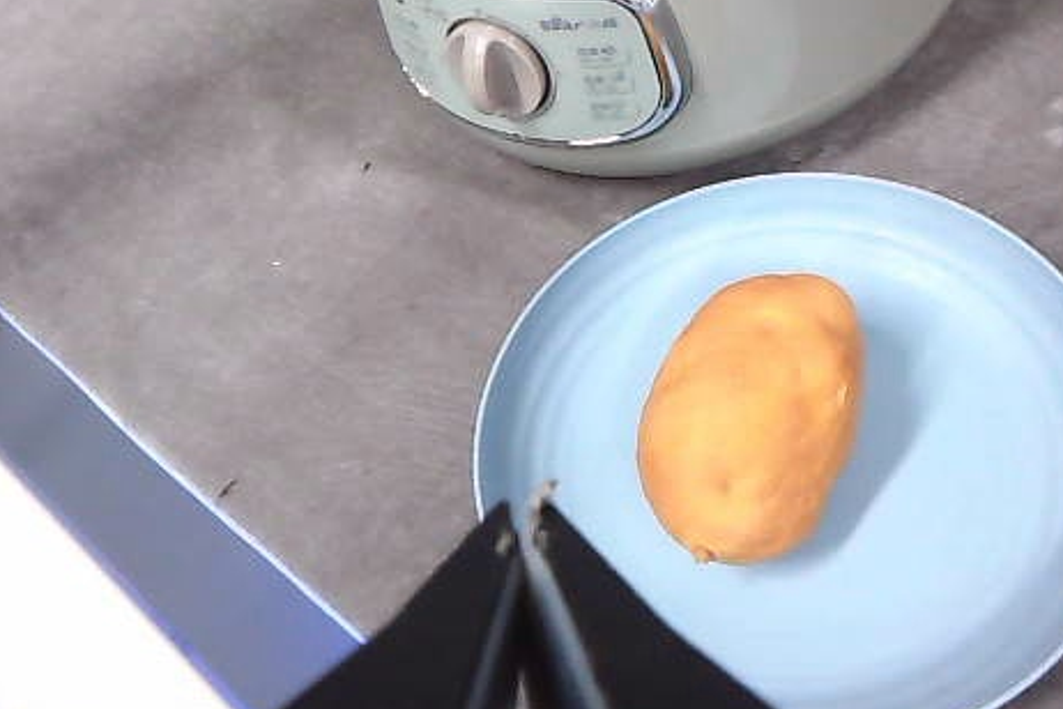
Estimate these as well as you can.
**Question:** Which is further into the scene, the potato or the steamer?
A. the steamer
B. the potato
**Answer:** A

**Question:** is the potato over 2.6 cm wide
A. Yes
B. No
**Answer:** A

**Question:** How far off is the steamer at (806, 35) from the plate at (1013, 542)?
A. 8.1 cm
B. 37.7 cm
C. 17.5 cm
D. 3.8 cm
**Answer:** C

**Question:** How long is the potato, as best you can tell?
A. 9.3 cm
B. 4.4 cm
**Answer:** A

